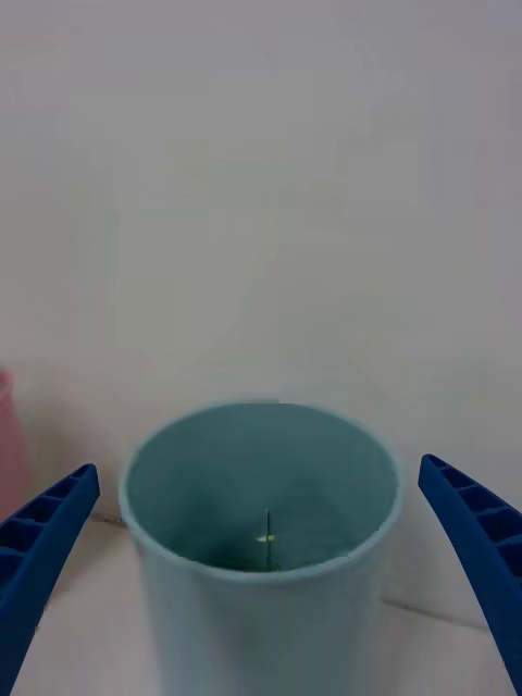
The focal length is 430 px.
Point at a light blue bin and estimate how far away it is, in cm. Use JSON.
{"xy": [262, 609], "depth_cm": 19.2}
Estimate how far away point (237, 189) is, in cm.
32.7
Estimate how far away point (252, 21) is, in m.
0.286
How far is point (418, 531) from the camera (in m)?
0.372
